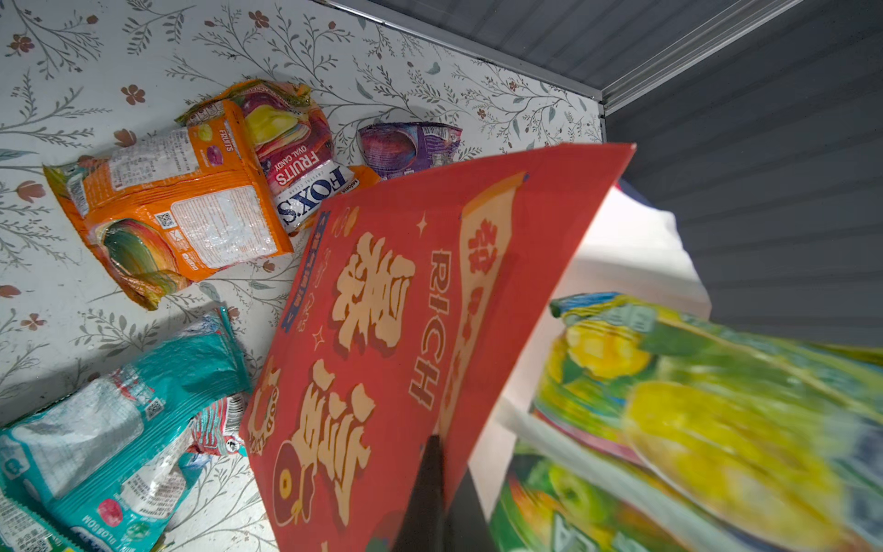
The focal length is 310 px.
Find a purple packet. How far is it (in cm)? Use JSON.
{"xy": [403, 148], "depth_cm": 37.4}
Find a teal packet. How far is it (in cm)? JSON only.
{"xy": [99, 466], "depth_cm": 21.7}
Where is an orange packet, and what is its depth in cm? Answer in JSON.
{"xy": [167, 208], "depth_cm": 24.5}
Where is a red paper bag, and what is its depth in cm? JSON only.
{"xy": [437, 257], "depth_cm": 11.5}
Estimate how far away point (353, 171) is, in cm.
34.1
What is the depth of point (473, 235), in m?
0.103
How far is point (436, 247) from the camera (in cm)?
11.7
